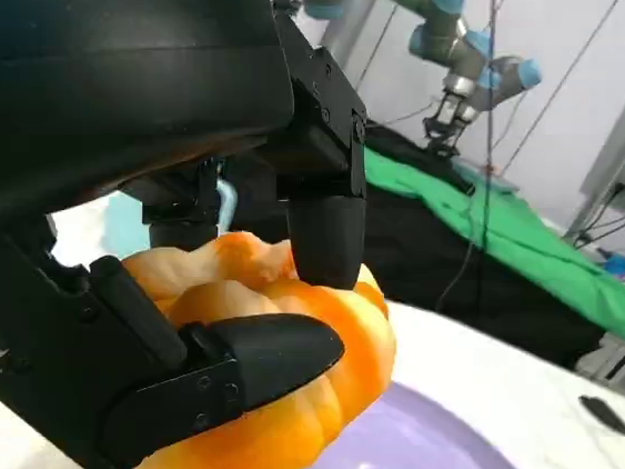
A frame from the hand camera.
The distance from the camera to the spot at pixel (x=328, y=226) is 5.1in.
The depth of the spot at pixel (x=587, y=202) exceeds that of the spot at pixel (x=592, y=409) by 30.7in.
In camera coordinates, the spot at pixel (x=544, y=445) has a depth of 15.7in.
